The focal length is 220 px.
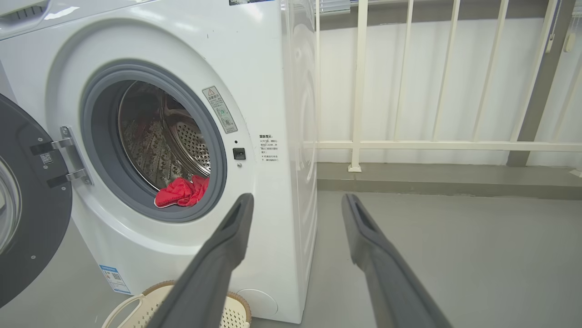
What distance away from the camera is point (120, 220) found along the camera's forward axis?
52.2 cm

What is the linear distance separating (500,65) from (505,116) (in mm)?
238

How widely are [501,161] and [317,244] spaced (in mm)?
1072

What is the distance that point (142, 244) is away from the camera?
0.517m

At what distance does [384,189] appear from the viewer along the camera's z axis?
1050 millimetres

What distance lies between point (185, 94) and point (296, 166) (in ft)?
0.734

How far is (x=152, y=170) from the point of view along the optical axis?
637 mm

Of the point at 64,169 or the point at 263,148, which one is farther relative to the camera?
the point at 64,169

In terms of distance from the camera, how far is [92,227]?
52.9 cm

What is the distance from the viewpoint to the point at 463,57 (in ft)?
3.101

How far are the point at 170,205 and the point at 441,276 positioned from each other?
752 mm

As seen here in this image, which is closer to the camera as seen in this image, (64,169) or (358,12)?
(64,169)

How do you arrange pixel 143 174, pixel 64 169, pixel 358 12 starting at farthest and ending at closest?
pixel 358 12
pixel 143 174
pixel 64 169

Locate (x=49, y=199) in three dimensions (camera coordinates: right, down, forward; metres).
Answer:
(-0.481, 0.075, 0.425)

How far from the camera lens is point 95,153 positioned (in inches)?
18.17

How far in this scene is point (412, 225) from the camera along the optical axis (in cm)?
82.6

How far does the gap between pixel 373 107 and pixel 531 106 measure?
26.91 inches

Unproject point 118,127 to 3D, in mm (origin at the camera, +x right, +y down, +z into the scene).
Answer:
(-400, -82, 514)

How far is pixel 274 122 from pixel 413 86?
37.34 inches

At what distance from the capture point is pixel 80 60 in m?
0.388

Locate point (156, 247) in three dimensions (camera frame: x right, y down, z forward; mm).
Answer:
(-311, 200, 515)

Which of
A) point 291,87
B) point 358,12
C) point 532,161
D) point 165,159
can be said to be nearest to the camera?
point 291,87

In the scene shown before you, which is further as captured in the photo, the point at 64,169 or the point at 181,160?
the point at 181,160
